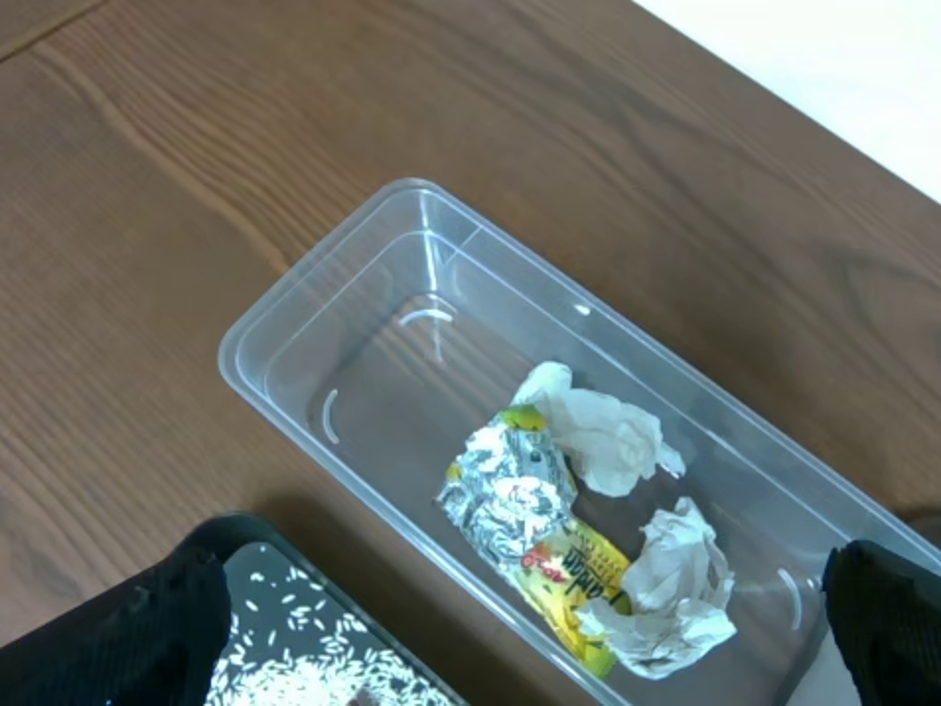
Up or down, going by the wrist camera, to point the end effector at the paper wad at x=679, y=580?
Answer:
down
State the lateral offset of the crinkled foil wrapper with respect to the gripper tips. Use metres. Just the number. Positive means right.
Answer:
-0.007
if the hand moves 0.11 meters straight ahead, does it still fall short of the paper wad at x=679, y=580
Reply YES or NO.
Answer:
YES
The paper wad at x=679, y=580 is on the left or the right of the end effector?
Answer:
right
how far is the crinkled foil wrapper in front of gripper along the direction its pointing
Use metres. Just the number.
Answer:
0.181
